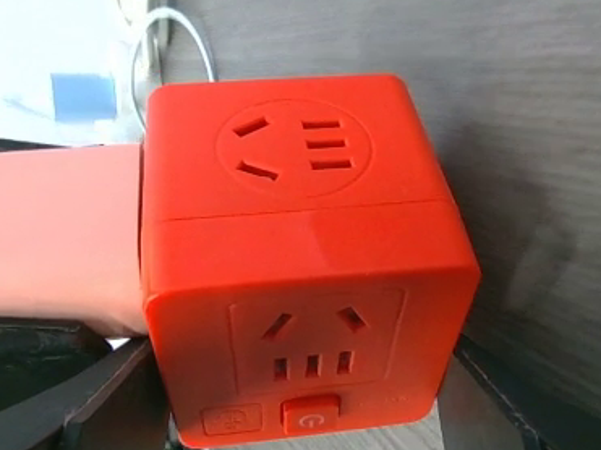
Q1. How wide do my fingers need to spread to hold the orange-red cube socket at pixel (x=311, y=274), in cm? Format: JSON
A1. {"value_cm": 5.6}

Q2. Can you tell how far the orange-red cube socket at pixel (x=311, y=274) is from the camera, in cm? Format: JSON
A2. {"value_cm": 10.4}

